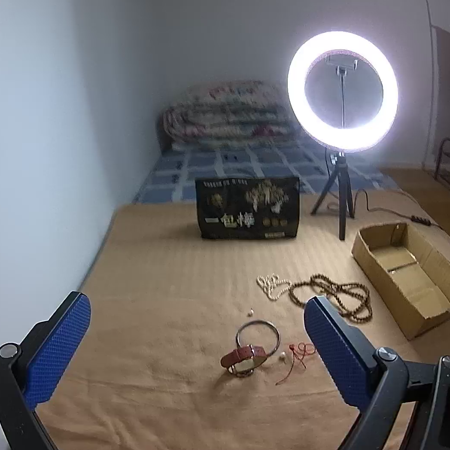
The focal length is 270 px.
Input: A curtain drawn across the picture starting from the left side would cover which first, the tripod at (342, 92) or the red-strap watch at (242, 356)?
Output: the red-strap watch
Input: To put a marker next to the tripod at (342, 92) on the side farthest from the red-strap watch at (242, 356), should it go on the left or right of the tripod at (342, 92) in the photo?
Output: right
Input: If a depth cutoff kept only the closer of the tripod at (342, 92) and the red-strap watch at (242, 356), would the tripod at (342, 92) be kept?
Output: no
Input: Zoomed in at the top of this image and scrolling down, which of the tripod at (342, 92) or the red-strap watch at (242, 356) comes into view first?
Output: the tripod
